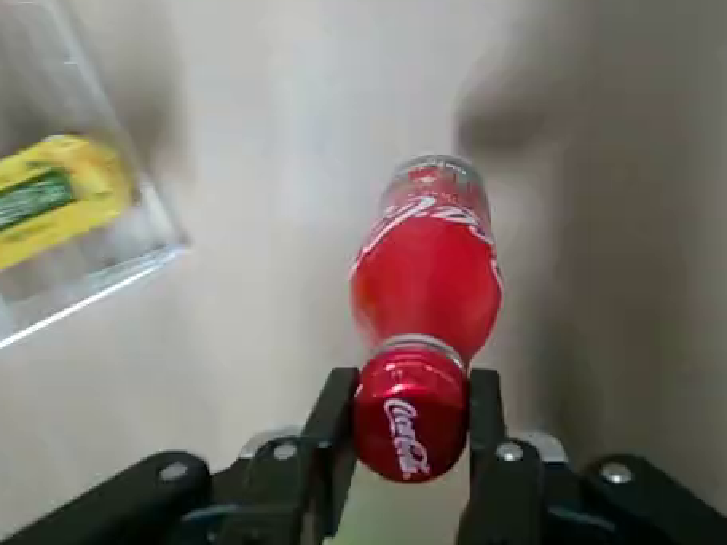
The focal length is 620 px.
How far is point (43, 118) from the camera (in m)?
0.408
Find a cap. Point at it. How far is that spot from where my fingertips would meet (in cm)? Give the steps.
Where the fingertips would meet: pixel (416, 402), depth ~ 15.6 cm
Cap: pixel (412, 391), depth ~ 13.7 cm
Forward = object depth - fingertip depth = 13.7 - 15.6 = -1.9 cm
Right of the fingertips ~ 0.0 cm
Down from the fingertips ~ -0.9 cm
Total distance = sqrt(forward**2 + right**2 + down**2) = sqrt((-1.9)**2 + 0.0**2 + (-0.9)**2) = 2.1 cm
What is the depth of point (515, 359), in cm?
42.9
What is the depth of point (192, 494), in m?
0.102
